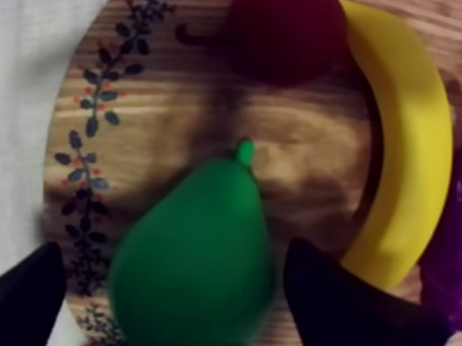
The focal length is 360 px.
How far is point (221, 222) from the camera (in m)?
0.114
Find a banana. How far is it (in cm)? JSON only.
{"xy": [411, 135], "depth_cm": 12.3}
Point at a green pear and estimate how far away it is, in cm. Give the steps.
Pixel: (191, 257)
Edges: (120, 242), (270, 242)
Span in the image = 270 − 120 = 150 px
True span ≈ 5.1 cm
Distance from the camera = focal length × true span / span in the image = 360 × 5.1 / 150 = 12.2 cm
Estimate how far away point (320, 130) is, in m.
0.155
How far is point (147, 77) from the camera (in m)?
0.149
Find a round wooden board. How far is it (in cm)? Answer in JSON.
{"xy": [304, 154], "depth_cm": 15.7}
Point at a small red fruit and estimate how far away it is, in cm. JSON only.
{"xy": [286, 34], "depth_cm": 11.3}
